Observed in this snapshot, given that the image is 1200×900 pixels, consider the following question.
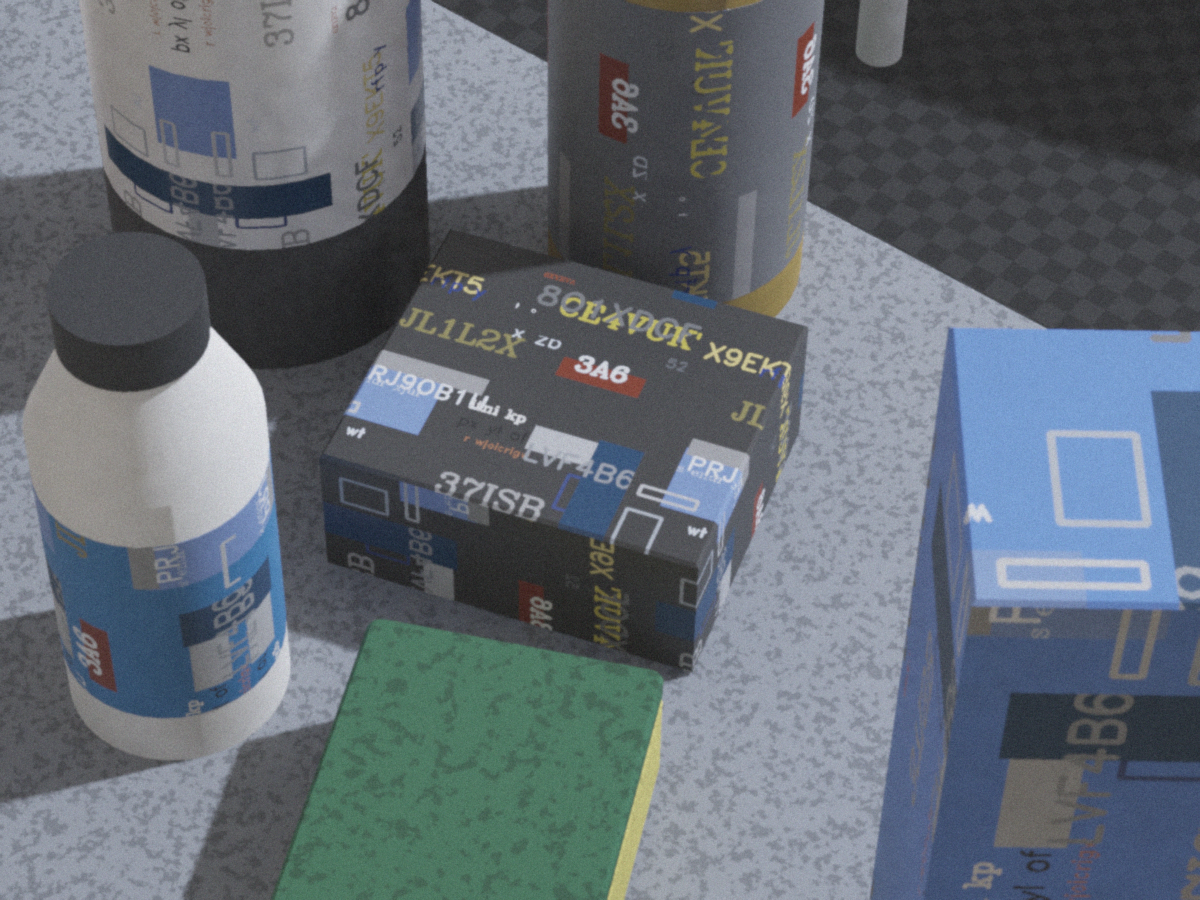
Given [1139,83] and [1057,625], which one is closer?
[1057,625]

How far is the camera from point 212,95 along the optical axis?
68.9 cm

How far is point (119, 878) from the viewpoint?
65.9 centimetres

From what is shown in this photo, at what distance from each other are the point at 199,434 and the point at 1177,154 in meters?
1.351

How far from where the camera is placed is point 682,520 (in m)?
0.676

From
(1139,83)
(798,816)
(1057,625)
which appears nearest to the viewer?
(1057,625)

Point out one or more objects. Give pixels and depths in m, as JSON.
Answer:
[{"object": "box", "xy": [565, 447], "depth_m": 0.689}]

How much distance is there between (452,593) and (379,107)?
0.109 meters

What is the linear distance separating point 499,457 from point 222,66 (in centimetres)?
10.2

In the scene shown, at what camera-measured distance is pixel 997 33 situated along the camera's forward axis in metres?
1.957

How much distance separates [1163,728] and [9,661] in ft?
0.944

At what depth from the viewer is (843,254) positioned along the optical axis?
2.565 ft

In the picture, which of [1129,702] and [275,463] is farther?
[275,463]

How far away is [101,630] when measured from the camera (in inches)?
25.57

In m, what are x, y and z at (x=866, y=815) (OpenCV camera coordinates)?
(0.056, 0.077, 0.672)

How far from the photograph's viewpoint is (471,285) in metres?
0.721

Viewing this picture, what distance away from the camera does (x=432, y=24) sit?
83.6cm

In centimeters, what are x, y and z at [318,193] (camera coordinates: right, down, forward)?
(-6.3, -5.7, 71.5)
